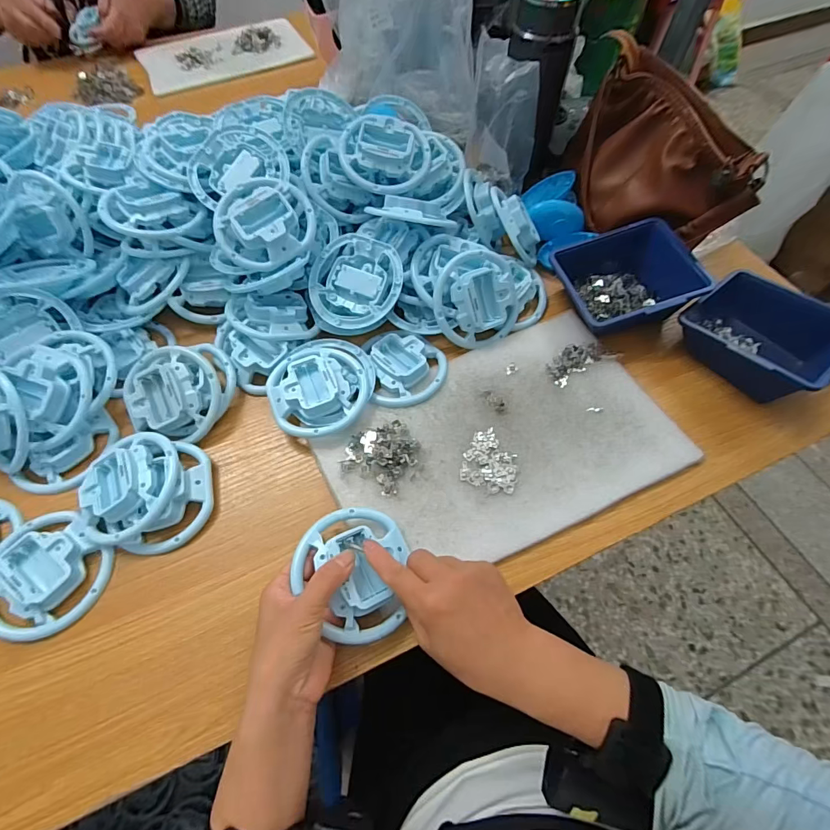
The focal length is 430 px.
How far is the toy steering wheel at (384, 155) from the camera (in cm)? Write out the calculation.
Opposite edges: (338, 154), (430, 154)
Physical size ≈ 10.6 cm
Apparent size = 430 − 338 = 92 px
Distance = focal length × physical size ÷ apparent size = 430 × 10.6 ÷ 92 = 49.5 cm
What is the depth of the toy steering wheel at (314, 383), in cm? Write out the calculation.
Opposite edges: (266, 387), (374, 387)
Physical size ≈ 11.2 cm
Apparent size = 374 − 266 = 108 px
Distance = focal length × physical size ÷ apparent size = 430 × 11.2 ÷ 108 = 44.6 cm
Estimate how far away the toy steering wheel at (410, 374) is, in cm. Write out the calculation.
Opposite edges: (370, 361), (447, 361)
Physical size ≈ 8.4 cm
Apparent size = 447 − 370 = 77 px
Distance = focal length × physical size ÷ apparent size = 430 × 8.4 ÷ 77 = 46.9 cm
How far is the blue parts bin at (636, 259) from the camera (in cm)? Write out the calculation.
Opposite edges: (569, 300), (693, 254)
Physical size ≈ 15.2 cm
Apparent size = √((693 − 569)² + (300 − 254)²) = 132 px
Distance = focal length × physical size ÷ apparent size = 430 × 15.2 ÷ 132 = 49.5 cm
